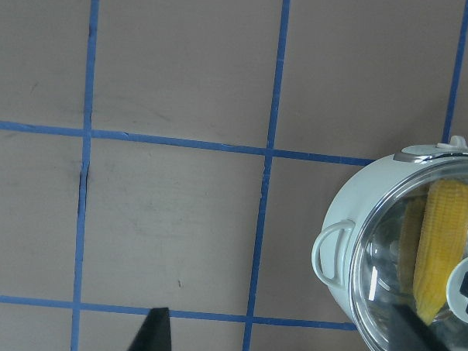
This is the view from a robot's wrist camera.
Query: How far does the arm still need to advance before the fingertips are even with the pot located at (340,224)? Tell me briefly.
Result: About 223 mm, forward only.
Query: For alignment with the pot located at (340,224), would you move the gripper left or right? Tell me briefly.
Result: Right, no doubt.
